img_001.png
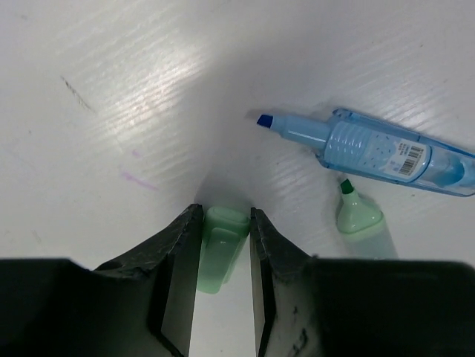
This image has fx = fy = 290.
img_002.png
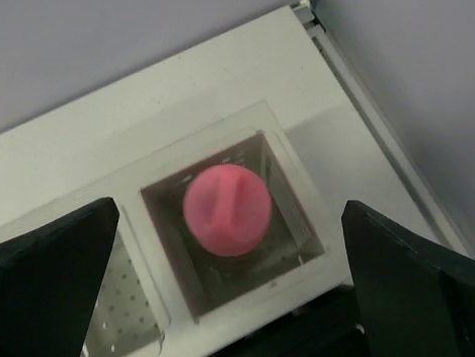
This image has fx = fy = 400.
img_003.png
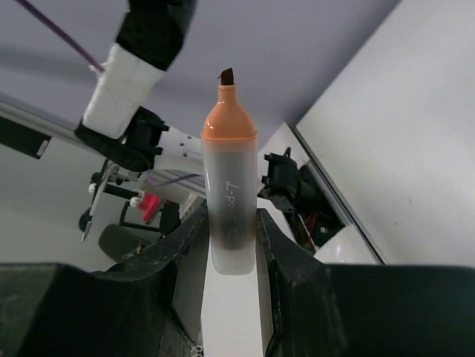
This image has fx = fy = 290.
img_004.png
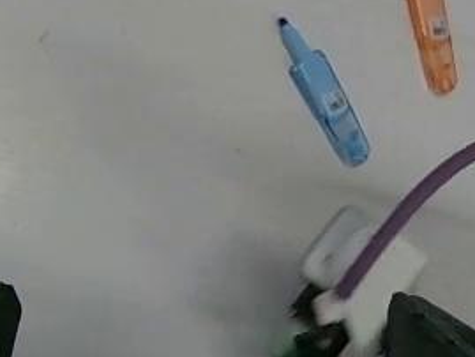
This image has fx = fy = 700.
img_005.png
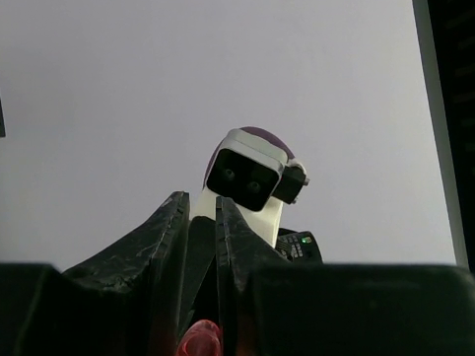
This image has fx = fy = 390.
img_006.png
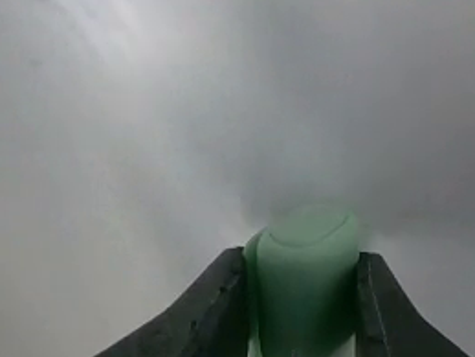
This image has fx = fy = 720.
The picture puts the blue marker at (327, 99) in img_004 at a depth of 0.478 meters.
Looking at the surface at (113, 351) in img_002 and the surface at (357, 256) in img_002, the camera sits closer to the surface at (357, 256) in img_002.
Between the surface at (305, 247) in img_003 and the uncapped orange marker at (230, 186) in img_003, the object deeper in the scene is the surface at (305, 247) in img_003.
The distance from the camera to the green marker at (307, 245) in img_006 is 0.144 meters.
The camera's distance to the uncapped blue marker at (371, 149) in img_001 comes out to 0.125 meters.
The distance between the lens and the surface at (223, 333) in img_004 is 0.455 meters.
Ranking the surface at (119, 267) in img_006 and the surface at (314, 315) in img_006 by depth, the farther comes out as the surface at (119, 267) in img_006.
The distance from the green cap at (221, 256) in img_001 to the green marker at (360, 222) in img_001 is 0.071 meters.
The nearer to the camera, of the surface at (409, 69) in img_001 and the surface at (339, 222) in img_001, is the surface at (409, 69) in img_001.
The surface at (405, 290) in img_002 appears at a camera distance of 0.093 meters.
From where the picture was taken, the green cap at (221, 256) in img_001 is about 0.139 meters away.
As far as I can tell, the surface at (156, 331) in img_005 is 0.081 meters from the camera.
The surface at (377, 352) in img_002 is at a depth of 0.115 meters.
